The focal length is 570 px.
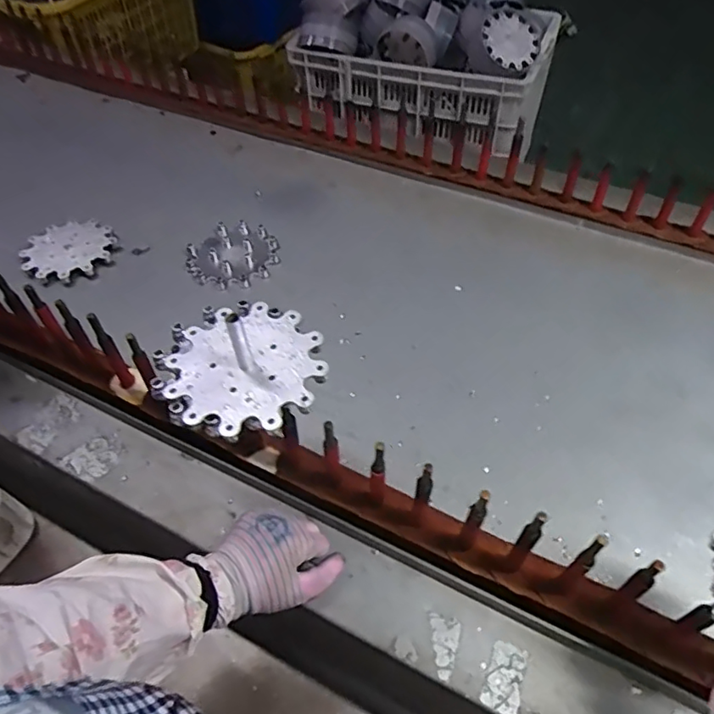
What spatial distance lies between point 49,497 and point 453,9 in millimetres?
1711

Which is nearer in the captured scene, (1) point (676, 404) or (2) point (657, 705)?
(2) point (657, 705)

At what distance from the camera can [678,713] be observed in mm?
516

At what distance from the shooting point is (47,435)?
74.4 centimetres

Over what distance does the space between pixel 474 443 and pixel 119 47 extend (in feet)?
8.23

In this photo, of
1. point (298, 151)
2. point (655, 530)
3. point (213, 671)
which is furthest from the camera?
point (298, 151)

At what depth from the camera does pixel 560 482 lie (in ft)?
2.16

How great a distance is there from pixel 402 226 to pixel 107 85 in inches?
40.31

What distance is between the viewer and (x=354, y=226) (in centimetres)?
101.3

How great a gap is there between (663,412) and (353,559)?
1.419 ft

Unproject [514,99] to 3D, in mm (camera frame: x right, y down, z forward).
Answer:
(409, -669, 1476)

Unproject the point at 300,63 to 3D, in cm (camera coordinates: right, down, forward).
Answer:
(-16.9, -87.9, 170.0)

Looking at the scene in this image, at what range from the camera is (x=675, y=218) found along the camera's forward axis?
921 millimetres

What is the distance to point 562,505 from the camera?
641mm

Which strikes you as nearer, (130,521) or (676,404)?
(676,404)

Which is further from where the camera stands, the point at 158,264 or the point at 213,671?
the point at 158,264

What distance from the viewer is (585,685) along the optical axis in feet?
1.77

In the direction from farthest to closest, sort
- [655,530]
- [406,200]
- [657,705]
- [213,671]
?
1. [406,200]
2. [213,671]
3. [655,530]
4. [657,705]

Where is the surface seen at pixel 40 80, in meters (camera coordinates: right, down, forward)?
(-0.918, -0.803, 1.646)

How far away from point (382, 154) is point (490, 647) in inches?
33.82

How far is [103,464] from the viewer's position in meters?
0.72

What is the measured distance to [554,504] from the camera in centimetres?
64.2

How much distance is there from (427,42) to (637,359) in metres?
1.11
